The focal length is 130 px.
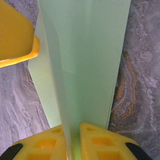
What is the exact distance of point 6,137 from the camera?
15.1 centimetres

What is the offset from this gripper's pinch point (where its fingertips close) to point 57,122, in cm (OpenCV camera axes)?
(-1.5, 0.0, 1.7)

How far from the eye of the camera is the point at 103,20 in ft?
0.28

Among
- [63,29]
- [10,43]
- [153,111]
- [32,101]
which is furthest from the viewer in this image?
[32,101]

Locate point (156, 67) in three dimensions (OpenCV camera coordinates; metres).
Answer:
(0.043, -0.007, 0.075)

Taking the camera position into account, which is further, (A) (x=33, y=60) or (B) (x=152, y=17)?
(A) (x=33, y=60)

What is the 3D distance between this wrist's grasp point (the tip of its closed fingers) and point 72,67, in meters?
0.04

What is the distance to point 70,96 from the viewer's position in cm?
9.5

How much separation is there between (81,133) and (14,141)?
10.4 centimetres

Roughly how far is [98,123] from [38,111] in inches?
2.46

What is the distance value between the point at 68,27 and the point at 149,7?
55 millimetres

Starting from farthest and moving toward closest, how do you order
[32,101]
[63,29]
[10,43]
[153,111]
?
[32,101], [63,29], [153,111], [10,43]

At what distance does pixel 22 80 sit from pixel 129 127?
115 mm

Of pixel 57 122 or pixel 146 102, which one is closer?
pixel 146 102

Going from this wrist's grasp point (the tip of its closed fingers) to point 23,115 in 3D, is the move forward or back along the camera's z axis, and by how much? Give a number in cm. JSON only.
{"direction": "forward", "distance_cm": 4.2}

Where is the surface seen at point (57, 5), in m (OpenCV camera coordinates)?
(-0.020, -0.064, 0.110)

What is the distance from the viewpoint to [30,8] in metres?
0.14

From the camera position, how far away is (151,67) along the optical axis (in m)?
0.08

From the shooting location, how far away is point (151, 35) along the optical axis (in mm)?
77

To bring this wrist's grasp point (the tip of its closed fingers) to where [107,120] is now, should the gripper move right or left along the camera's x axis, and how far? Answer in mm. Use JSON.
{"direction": "right", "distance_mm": 22}

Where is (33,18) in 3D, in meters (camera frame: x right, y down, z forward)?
(-0.050, -0.067, 0.137)

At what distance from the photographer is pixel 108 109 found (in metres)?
0.09

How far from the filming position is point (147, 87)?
0.250 feet

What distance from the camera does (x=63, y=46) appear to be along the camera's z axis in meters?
0.10

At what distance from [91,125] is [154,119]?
0.04 meters

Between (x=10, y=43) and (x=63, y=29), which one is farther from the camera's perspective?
(x=63, y=29)
